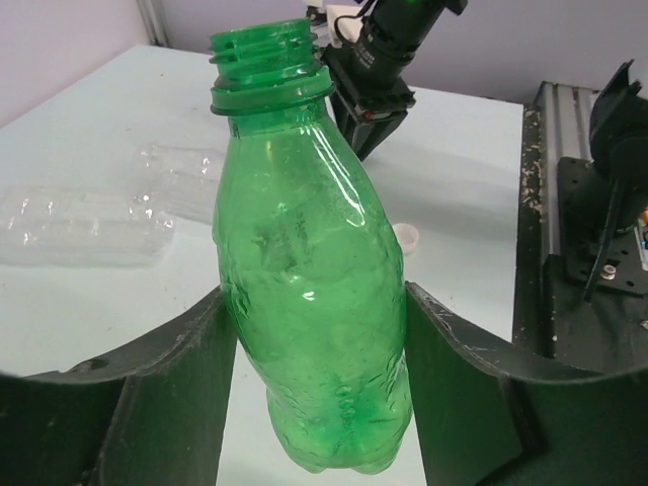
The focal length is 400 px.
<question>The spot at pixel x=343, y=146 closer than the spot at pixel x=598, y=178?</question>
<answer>yes</answer>
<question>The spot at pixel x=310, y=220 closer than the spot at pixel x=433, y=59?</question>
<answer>yes</answer>
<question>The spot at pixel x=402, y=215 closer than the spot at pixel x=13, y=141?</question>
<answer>yes</answer>
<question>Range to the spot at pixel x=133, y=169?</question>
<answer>approx. 0.492 meters</answer>
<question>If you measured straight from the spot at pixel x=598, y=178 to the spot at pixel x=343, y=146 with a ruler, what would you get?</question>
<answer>approx. 0.372 meters</answer>
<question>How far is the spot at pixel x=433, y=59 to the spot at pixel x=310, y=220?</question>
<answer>approx. 0.659 meters</answer>
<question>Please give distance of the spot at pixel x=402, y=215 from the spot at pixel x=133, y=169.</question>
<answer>approx. 0.336 meters</answer>
